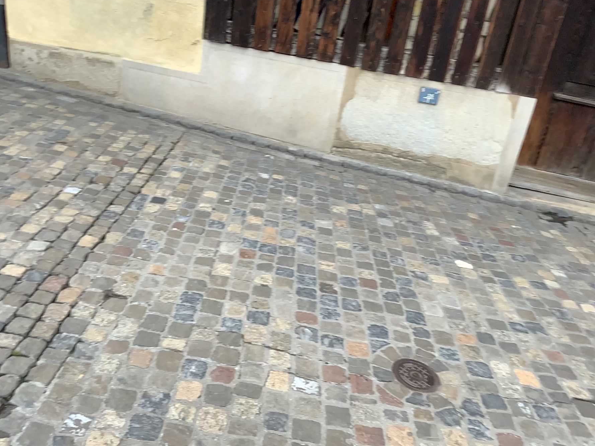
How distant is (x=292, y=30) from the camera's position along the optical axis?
4.12 metres

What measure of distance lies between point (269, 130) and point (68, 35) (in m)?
1.81

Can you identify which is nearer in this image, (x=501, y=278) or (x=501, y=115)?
(x=501, y=278)

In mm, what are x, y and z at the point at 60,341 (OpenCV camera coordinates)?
(-853, 429, 1913)

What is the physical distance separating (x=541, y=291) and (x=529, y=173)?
2.06m

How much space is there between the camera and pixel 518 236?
372 cm

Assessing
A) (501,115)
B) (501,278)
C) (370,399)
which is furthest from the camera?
(501,115)

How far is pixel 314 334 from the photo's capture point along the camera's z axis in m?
2.25

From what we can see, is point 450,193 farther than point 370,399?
Yes

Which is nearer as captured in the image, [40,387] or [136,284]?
[40,387]

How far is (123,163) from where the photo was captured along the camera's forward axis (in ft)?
11.5

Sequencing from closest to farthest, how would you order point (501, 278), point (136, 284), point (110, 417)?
1. point (110, 417)
2. point (136, 284)
3. point (501, 278)

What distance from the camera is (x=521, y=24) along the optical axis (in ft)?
12.9

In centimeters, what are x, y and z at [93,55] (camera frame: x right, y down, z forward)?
(-168, -138, 437)

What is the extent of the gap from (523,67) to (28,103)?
3836 mm

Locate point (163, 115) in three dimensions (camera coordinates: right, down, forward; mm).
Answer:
(-1128, -908, 4489)

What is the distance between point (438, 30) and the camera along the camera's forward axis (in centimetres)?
402

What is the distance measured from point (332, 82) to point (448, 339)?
2.51 m

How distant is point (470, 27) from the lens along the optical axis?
3.99 meters

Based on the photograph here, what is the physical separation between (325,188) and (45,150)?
6.18ft

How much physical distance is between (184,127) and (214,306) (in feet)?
8.11

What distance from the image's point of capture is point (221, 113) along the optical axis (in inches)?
174

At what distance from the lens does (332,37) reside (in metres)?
4.12
